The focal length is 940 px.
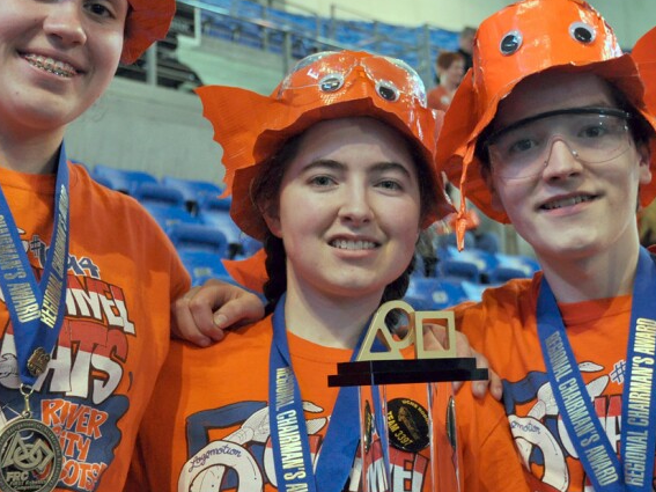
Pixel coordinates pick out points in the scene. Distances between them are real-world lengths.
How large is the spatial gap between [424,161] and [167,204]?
12.7 feet

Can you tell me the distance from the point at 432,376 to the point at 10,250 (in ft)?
2.26

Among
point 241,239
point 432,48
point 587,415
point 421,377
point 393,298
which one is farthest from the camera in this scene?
point 432,48

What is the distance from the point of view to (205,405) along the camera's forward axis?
1.67 metres

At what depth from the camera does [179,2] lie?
677 cm

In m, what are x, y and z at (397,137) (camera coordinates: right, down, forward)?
(0.13, -0.20, 1.74)

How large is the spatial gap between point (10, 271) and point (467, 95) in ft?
2.82

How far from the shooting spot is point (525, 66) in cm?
163

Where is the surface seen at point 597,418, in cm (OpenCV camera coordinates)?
(44, 28, 156)

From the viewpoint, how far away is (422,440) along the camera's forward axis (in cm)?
151

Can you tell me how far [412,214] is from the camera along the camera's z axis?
65.9 inches

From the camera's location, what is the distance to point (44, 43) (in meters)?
1.50

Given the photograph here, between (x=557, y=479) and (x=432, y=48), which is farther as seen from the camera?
(x=432, y=48)

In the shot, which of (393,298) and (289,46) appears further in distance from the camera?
(289,46)

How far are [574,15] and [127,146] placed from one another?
15.6 feet

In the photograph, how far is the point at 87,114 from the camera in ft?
17.7

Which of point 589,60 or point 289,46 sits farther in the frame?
point 289,46

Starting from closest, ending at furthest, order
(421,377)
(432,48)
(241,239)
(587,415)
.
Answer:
(421,377)
(587,415)
(241,239)
(432,48)

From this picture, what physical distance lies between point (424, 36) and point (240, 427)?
6608 mm

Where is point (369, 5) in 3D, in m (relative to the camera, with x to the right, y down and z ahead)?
(0.60, -3.48, 13.59)

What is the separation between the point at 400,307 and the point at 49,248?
23.9 inches

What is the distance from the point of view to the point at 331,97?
5.60ft

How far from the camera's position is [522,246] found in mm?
7548
